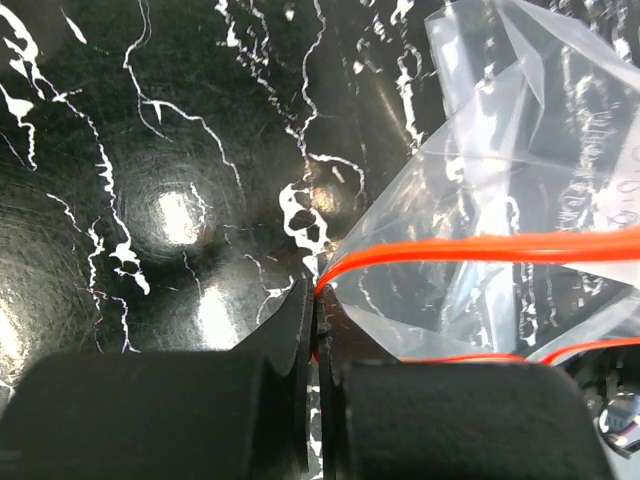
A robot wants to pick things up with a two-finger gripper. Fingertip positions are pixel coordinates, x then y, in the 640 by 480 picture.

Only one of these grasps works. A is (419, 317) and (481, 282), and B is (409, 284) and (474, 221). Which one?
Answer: B

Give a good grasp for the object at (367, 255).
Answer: [[415, 213], [441, 297]]

